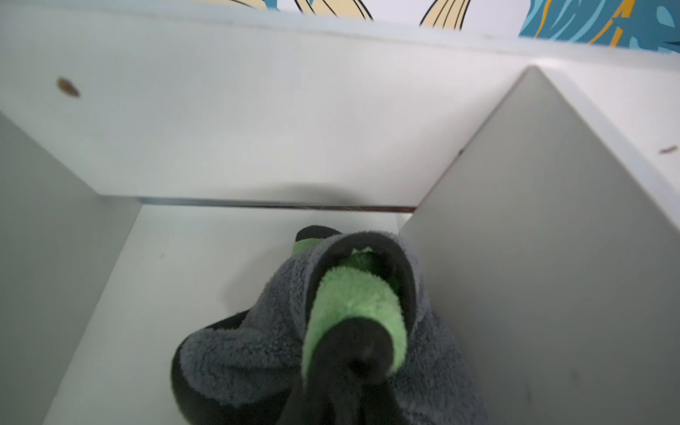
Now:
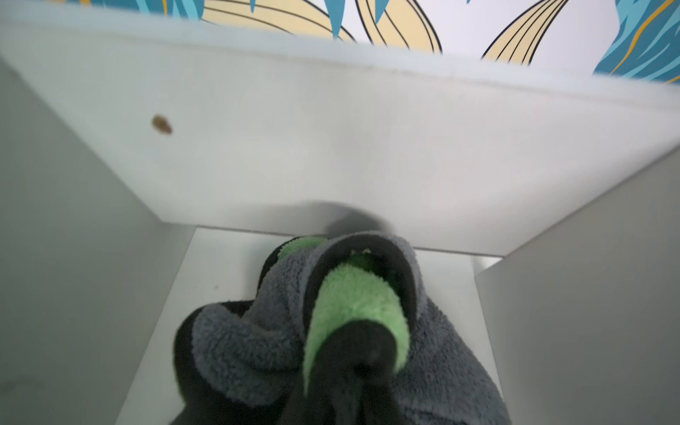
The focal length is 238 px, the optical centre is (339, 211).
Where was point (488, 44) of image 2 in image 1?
[423, 13]
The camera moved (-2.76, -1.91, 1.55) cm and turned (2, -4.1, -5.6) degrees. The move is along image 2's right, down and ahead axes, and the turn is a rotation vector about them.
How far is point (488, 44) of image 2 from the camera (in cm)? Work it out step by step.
In image 1: (423, 13)
Lens distortion: small, but non-square pixels can throw off triangulation
Depth by eye ~ 25.1 cm
